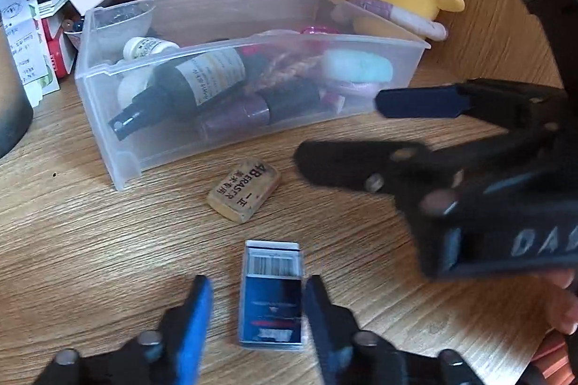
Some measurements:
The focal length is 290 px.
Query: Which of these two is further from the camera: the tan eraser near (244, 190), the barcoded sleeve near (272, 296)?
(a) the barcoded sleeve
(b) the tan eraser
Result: b
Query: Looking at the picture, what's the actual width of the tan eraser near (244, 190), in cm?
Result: 2.6 cm
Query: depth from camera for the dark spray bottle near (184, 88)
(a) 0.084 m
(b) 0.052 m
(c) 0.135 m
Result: c
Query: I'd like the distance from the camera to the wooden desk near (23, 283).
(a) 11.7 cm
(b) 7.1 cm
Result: a
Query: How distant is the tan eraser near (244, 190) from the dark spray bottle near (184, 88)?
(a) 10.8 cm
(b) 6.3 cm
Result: b
